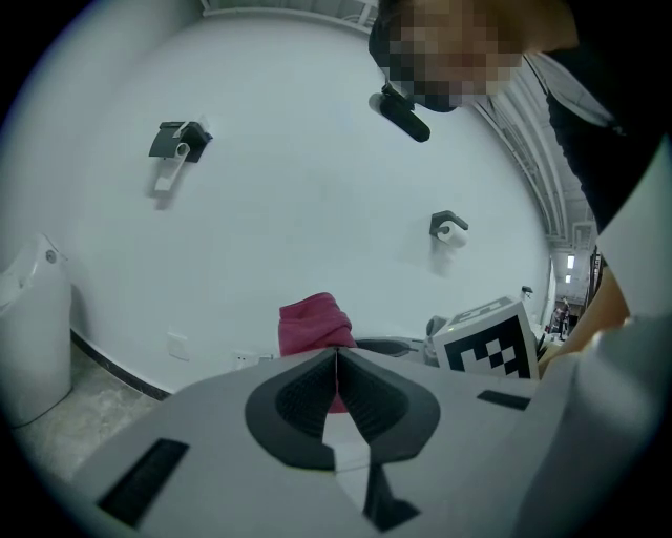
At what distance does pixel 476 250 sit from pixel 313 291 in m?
0.956

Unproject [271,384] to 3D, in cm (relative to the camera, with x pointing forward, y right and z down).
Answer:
(6.1, -2.8, 5.2)

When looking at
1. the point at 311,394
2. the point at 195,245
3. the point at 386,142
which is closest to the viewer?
the point at 311,394

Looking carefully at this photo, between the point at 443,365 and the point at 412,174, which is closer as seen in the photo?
the point at 443,365

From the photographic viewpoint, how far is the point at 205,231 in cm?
41.6

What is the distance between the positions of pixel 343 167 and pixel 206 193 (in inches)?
18.95

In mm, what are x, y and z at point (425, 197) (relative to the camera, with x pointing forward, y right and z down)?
(625, 418, -332)

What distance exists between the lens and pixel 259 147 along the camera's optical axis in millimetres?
436

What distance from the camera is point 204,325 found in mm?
431

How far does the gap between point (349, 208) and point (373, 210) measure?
96 millimetres

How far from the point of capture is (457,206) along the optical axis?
2.255ft

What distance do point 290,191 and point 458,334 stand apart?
54.2cm

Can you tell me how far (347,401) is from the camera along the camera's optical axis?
0.091 metres

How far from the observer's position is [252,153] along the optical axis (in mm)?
432

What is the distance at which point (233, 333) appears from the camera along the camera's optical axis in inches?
18.10

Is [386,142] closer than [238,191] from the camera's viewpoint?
No

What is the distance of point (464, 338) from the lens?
8.6cm
